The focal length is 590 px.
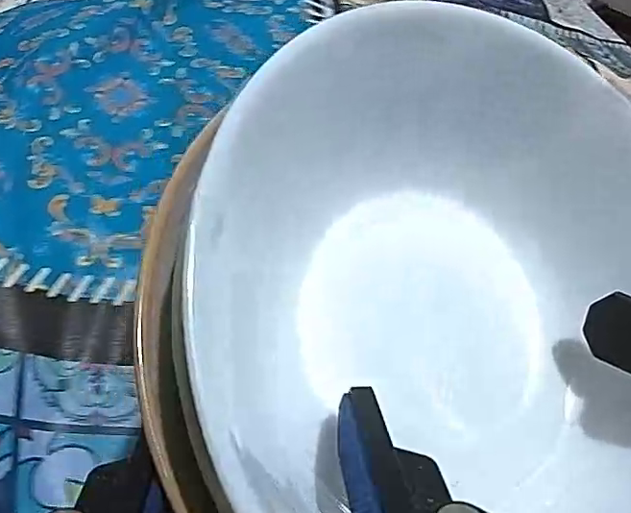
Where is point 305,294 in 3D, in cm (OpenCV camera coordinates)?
(-0.2, 0.9, 13.6)

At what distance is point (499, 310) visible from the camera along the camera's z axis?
157 mm

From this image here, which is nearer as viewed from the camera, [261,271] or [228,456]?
[228,456]

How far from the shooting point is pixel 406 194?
0.498 ft

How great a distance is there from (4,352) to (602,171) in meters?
0.221

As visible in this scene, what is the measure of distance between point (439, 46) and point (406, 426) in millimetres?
90

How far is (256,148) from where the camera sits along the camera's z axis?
0.109m

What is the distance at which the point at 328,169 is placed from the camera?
0.135 m

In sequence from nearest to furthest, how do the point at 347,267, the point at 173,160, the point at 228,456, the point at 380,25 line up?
the point at 228,456, the point at 380,25, the point at 347,267, the point at 173,160

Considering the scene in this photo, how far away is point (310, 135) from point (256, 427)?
0.061 metres

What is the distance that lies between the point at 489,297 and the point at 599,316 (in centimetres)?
3.2

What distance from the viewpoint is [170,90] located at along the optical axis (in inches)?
12.47

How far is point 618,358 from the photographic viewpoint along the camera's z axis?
141 mm

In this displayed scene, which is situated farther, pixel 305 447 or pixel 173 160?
pixel 173 160

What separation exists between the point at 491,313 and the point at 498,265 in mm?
14

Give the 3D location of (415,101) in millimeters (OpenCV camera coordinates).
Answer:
(25, -38, 139)

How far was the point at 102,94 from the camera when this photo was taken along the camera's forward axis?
11.76 inches

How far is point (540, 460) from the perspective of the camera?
0.145 metres

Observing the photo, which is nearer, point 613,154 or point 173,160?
point 613,154

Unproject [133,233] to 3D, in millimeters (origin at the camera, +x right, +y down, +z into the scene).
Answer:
(-83, -10, 261)

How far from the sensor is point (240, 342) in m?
0.114

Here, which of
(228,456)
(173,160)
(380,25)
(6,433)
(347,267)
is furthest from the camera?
(173,160)

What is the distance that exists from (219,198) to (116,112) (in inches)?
9.11
